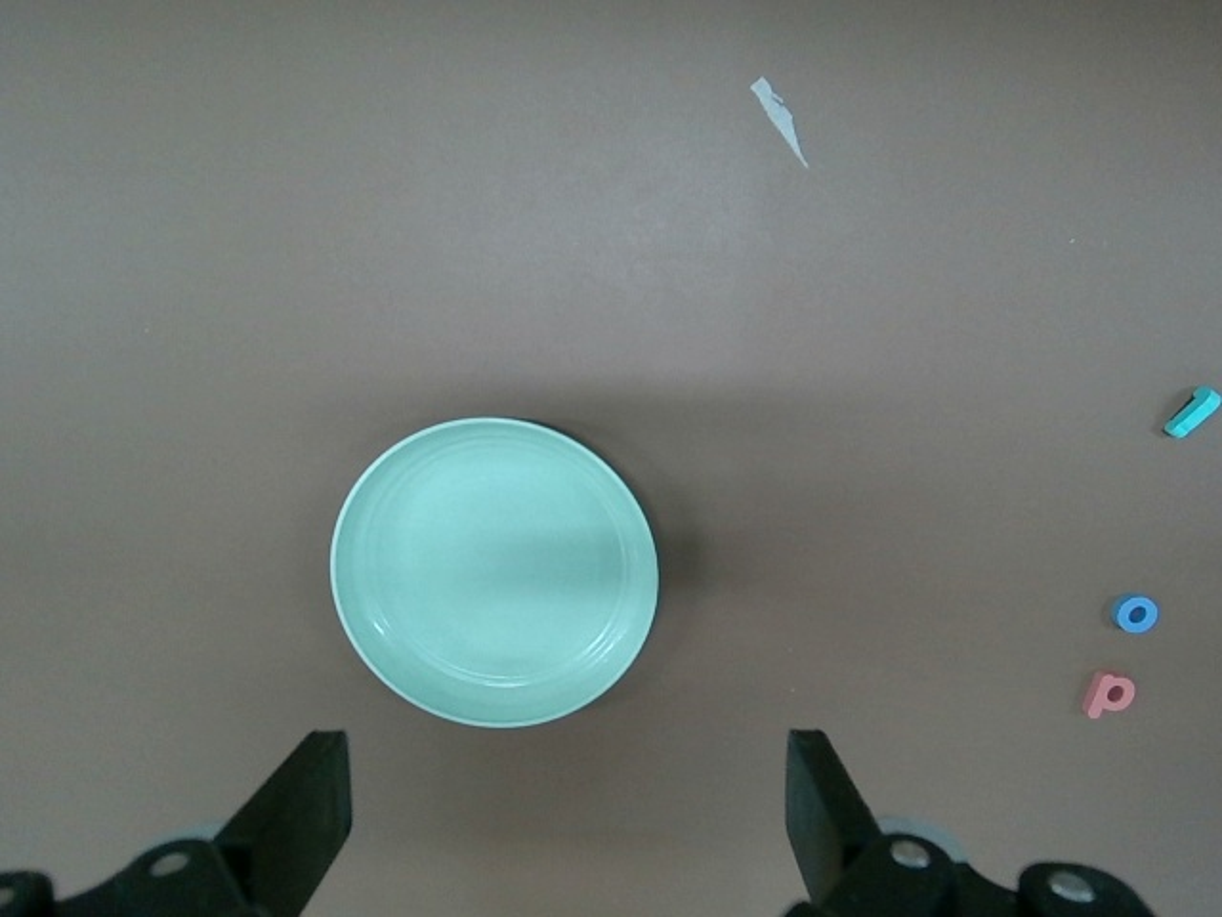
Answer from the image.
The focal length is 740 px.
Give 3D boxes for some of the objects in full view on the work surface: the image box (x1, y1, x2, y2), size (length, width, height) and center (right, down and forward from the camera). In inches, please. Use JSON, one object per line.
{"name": "turquoise plate", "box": [330, 418, 659, 728], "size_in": [7.6, 7.5, 0.9], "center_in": [-2.8, 2.8, 18.2]}

